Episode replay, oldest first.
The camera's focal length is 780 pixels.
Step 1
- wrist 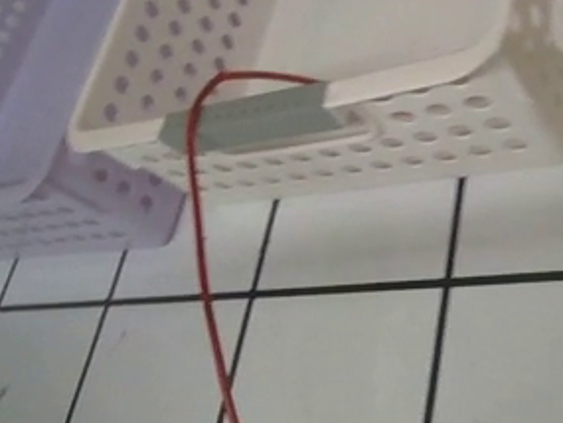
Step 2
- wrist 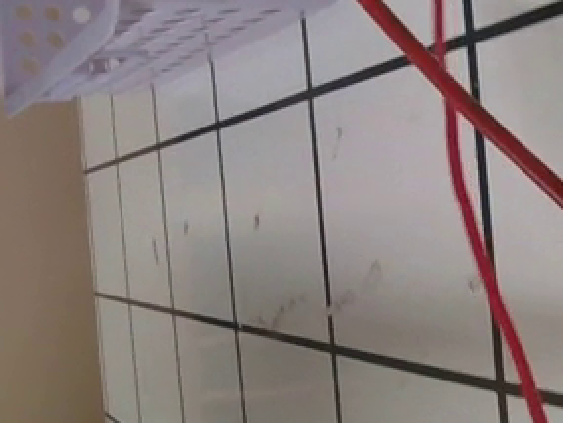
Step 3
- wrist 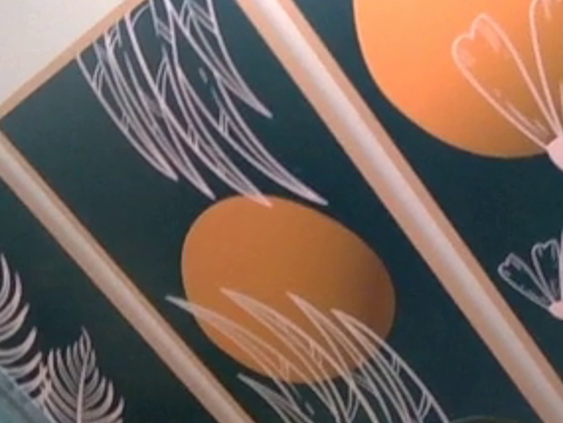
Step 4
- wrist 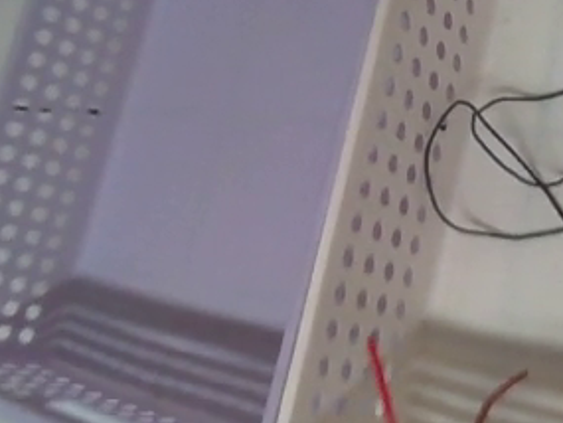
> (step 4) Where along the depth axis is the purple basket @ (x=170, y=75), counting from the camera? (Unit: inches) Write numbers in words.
twenty inches
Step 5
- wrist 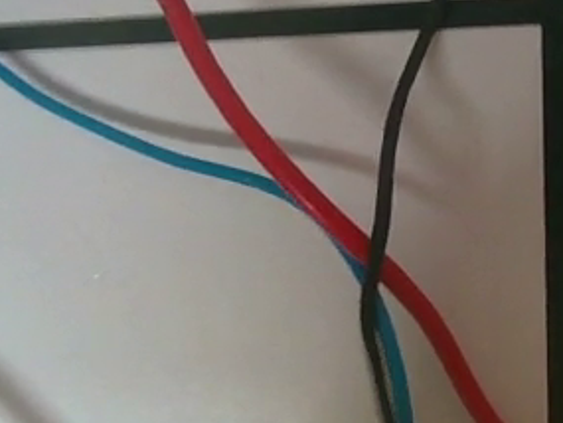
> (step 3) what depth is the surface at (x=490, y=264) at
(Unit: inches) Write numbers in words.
twenty-eight inches
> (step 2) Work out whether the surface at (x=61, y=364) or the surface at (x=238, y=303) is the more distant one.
the surface at (x=61, y=364)
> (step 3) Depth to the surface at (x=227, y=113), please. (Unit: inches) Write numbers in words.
twenty-nine inches
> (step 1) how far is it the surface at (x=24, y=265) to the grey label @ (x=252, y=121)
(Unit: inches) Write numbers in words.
ten inches
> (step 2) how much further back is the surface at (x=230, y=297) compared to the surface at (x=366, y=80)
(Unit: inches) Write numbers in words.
five inches
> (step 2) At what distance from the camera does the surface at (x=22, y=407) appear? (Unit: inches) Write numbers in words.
twenty-eight inches
